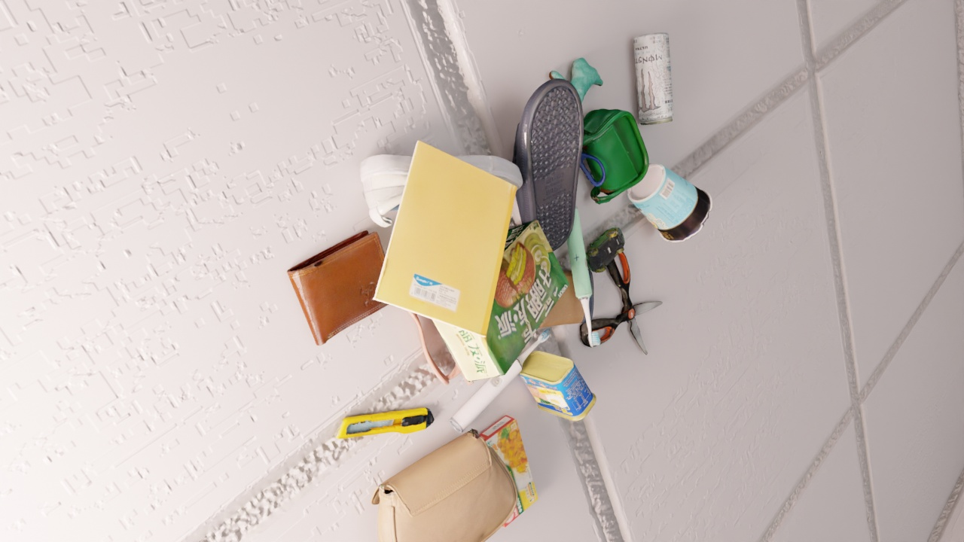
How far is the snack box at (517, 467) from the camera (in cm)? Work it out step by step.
Edge pixels: (496, 421), (522, 513)
Actual span parallel to the image plane ≈ 14.8 cm
Span in pixels = sqrt((522 - 496)^2 + (513 - 421)^2) = 96 px
Focal length ≈ 690 px
Distance from the camera = focal length * actual span / span in pixels = 690 * 14.8 / 96 = 106.4 cm
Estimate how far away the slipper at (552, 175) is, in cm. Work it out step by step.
Edge pixels: (568, 81), (553, 250)
Actual span parallel to the image plane ≈ 24.9 cm
Span in pixels = sqrt((568 - 553)^2 + (250 - 81)^2) = 170 px
Distance from the camera = focal length * actual span / span in pixels = 690 * 24.9 / 170 = 101.1 cm
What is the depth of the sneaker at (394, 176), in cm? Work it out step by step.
Edge pixels: (362, 186), (521, 186)
Actual span parallel to the image plane ≈ 20.6 cm
Span in pixels = 521 - 362 = 159 px
Distance from the camera = focal length * actual span / span in pixels = 690 * 20.6 / 159 = 89.4 cm
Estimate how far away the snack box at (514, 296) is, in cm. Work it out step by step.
Edge pixels: (552, 249), (455, 363)
Actual span parallel to the image plane ≈ 20.3 cm
Span in pixels = sqrt((552 - 455)^2 + (363 - 249)^2) = 150 px
Distance from the camera = focal length * actual span / span in pixels = 690 * 20.3 / 150 = 93.4 cm
